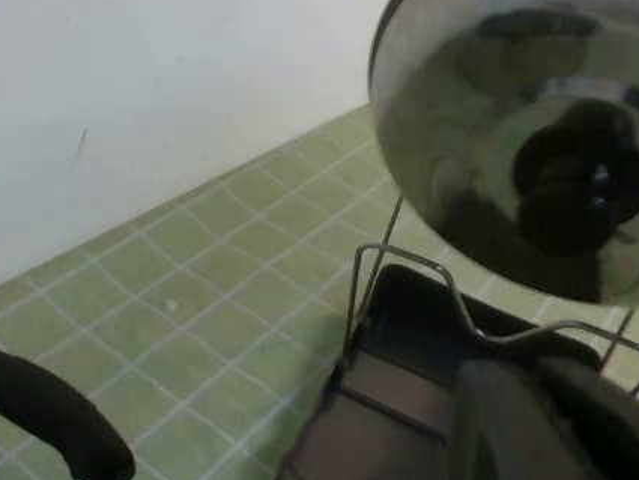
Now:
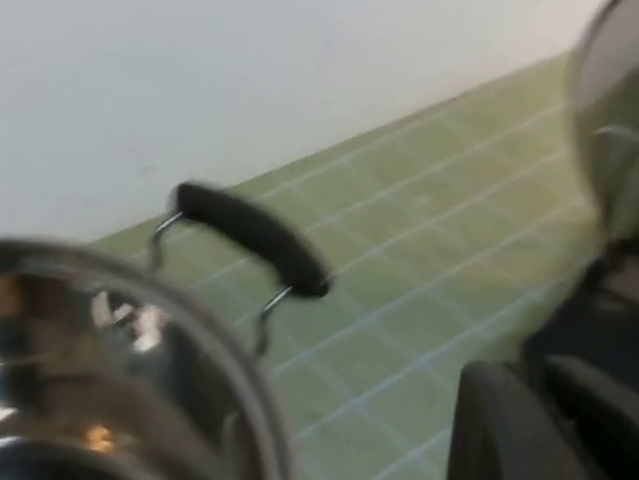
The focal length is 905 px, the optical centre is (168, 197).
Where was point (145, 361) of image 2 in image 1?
out of view
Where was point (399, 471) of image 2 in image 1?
out of view
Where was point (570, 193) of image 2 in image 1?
[306, 289]
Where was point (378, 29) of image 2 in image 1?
[124, 129]
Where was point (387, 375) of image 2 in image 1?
out of view
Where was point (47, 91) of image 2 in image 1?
out of view
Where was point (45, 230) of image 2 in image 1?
out of view
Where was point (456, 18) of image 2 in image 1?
[195, 117]
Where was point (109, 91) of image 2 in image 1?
out of view
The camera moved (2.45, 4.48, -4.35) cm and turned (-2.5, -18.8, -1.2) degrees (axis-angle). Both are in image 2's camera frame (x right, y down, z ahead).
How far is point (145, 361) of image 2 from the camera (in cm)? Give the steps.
In image 1: out of view, so can't triangulate
Estimated depth ≈ 39.8 cm
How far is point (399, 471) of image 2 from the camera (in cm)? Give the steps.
In image 1: out of view, so can't triangulate
Estimated depth ≈ 44.4 cm
